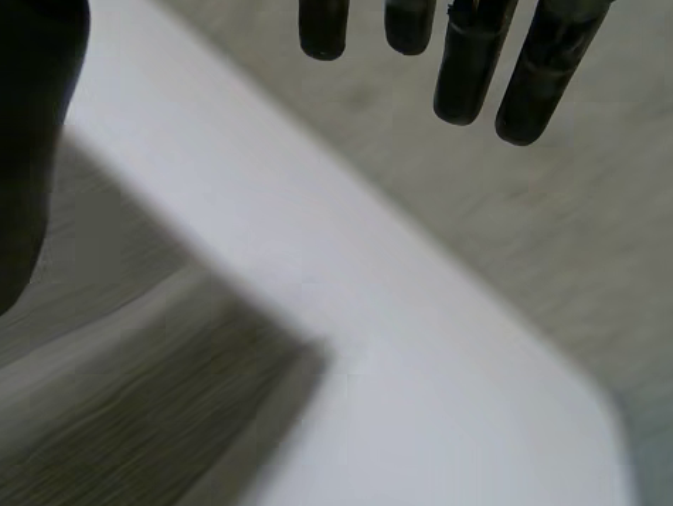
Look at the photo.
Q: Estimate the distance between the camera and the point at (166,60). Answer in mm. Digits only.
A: 570
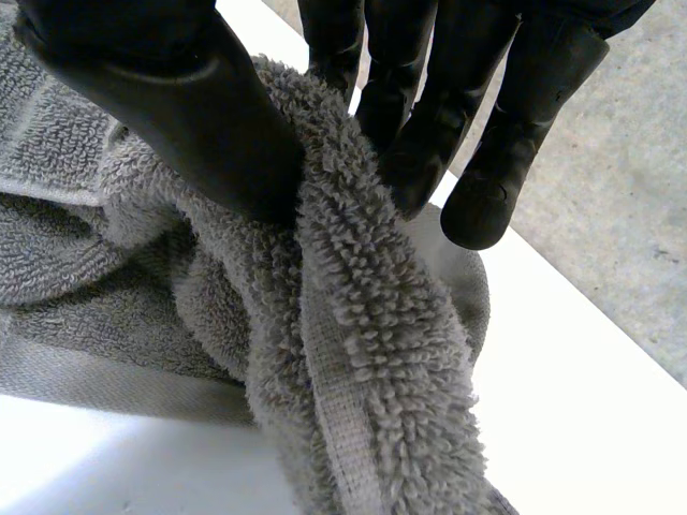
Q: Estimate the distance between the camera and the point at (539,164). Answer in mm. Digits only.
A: 607
